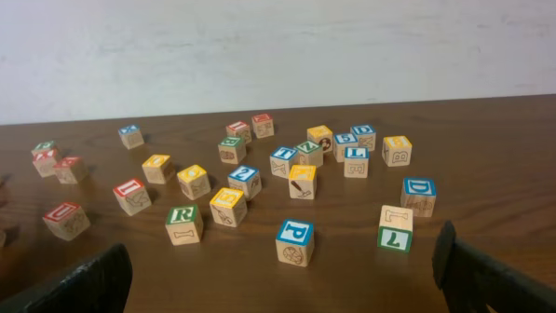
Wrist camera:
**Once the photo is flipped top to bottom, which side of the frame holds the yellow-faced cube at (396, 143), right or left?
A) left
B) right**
B) right

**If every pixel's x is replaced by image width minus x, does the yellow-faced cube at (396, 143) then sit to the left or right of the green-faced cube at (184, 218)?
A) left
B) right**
A) left

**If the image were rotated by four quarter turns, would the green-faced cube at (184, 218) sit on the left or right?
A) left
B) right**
A) left

